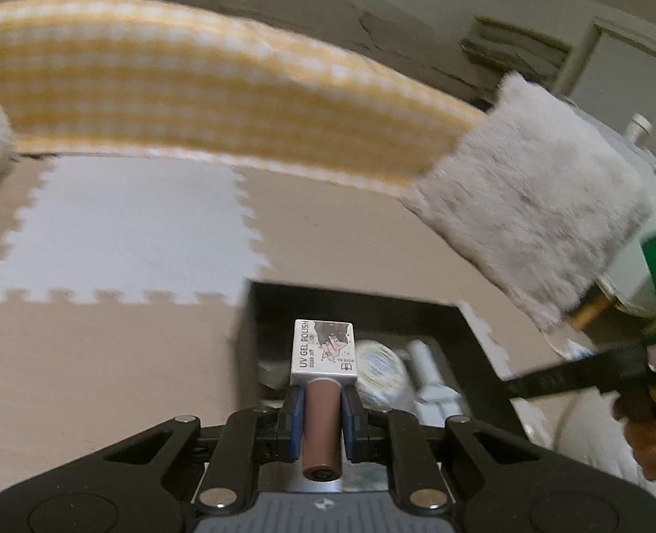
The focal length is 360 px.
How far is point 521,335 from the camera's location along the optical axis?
470 millimetres

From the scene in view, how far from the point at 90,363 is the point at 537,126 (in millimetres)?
679

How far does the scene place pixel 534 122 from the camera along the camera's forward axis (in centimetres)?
50.4

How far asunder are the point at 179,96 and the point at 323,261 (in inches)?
11.96

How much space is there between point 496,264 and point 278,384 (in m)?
0.439

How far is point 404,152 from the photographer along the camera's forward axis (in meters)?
0.604

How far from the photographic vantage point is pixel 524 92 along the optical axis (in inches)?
21.18

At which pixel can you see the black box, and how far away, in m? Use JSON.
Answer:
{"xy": [425, 314], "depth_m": 0.315}

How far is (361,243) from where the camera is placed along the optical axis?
482 mm

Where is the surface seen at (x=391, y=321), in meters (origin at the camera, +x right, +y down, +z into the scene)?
(0.056, 0.048, 0.309)

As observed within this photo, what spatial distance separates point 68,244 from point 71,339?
0.122m

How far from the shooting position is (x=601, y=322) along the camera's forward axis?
65.5 cm

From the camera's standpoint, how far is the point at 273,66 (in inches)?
16.57

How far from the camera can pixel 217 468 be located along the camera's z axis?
65 mm

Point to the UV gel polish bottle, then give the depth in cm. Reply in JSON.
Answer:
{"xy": [323, 359], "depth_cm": 14.7}

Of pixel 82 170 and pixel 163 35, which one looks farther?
pixel 82 170

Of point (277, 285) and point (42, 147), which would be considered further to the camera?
point (42, 147)

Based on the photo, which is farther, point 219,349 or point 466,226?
point 466,226

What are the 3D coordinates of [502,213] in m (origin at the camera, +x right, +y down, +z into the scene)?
(0.280, -0.092, 0.525)
